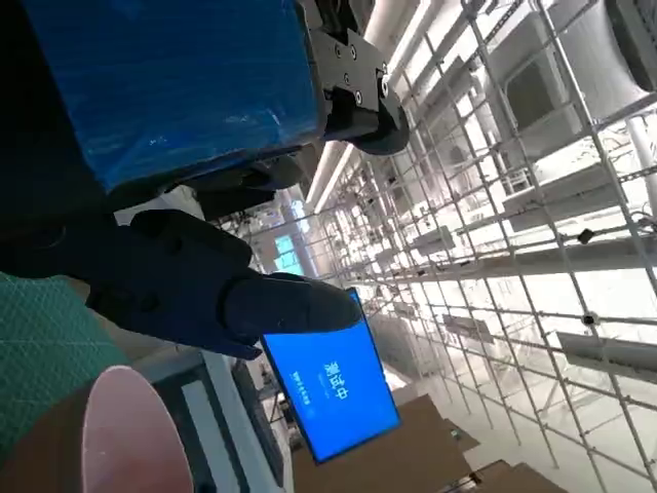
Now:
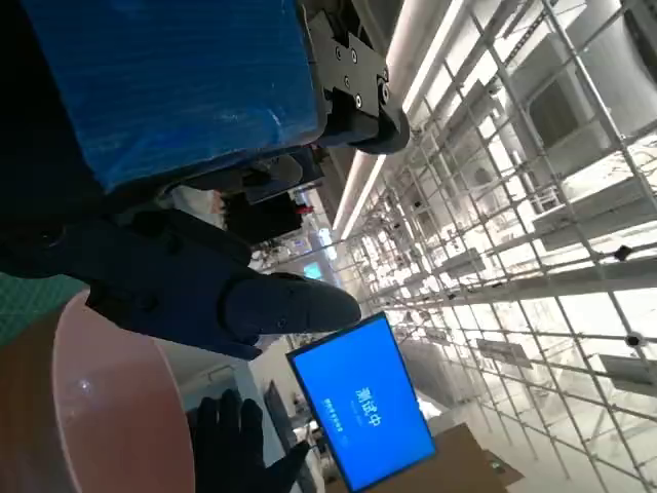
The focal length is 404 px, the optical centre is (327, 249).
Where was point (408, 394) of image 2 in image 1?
[375, 370]
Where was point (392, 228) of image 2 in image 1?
[366, 203]
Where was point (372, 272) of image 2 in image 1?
[344, 247]
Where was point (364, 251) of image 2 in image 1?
[337, 225]
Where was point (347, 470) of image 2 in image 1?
[313, 440]
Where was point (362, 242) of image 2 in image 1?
[336, 216]
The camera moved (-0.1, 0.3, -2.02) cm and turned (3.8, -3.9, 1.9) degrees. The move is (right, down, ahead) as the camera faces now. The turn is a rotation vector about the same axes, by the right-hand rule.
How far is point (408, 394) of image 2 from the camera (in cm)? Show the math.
In image 1: (375, 370)
Lens distortion: small
With the camera's turn undone = (375, 370) rotated by (-3.8, 3.9, -1.9) degrees = (409, 399)
Disparity in y = 399 − 394 = 5 px, too small to triangulate
Estimated depth ≈ 131.4 cm
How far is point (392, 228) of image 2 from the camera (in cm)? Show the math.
In image 1: (366, 203)
Lens distortion: small
With the camera's turn undone = (366, 203) rotated by (-3.8, 3.9, -1.9) degrees = (393, 228)
Disparity in x = 393 − 392 = 1 px, too small to triangulate
Estimated depth ≈ 606.2 cm
